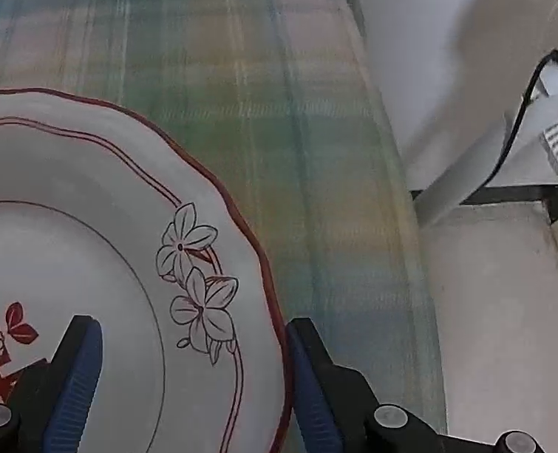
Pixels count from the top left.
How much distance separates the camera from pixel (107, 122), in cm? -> 12.7cm.
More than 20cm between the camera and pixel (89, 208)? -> No.
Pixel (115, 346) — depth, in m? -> 0.126m.
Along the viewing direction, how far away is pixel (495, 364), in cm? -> 90.9cm.
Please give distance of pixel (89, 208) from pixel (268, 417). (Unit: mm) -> 81mm.
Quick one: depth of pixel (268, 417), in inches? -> 4.0in.
